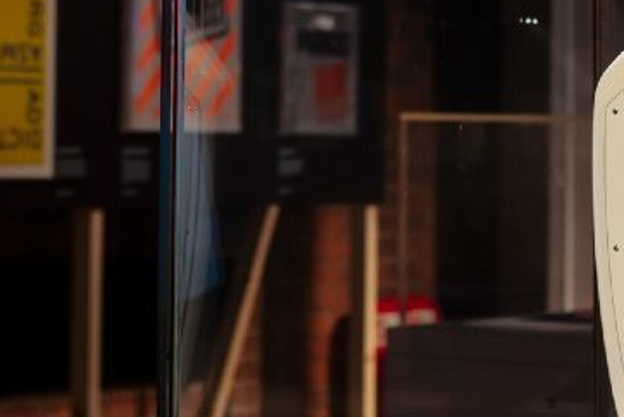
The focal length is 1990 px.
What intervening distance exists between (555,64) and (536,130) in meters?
0.13

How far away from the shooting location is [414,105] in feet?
11.3

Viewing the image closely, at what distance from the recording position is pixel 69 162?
470 centimetres

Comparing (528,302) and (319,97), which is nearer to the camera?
(528,302)

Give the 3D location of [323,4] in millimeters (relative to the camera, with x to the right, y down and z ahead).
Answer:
(26, -480, 4671)

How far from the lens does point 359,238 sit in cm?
498

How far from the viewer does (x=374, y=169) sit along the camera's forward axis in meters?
4.92

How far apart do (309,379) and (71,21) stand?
1.05 m

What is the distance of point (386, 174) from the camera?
16.0 ft

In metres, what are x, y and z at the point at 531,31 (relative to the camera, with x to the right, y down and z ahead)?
(0.36, -0.29, 3.22)

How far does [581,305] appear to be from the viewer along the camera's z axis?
260 centimetres

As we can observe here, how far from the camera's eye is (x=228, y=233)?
10.7 ft

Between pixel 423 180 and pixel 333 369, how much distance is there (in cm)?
108

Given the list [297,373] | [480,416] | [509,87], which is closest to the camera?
[480,416]

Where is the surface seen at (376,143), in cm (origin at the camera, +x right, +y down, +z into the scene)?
(16, -16, 495)

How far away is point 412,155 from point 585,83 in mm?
481

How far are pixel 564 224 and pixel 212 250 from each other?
56cm

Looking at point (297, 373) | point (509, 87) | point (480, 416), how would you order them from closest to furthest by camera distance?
point (480, 416)
point (509, 87)
point (297, 373)

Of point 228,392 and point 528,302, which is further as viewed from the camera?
point 228,392

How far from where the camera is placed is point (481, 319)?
3.22m

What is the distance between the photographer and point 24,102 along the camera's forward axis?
4.63 metres

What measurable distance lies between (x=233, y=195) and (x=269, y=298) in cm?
25

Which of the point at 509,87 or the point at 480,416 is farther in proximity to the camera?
the point at 509,87
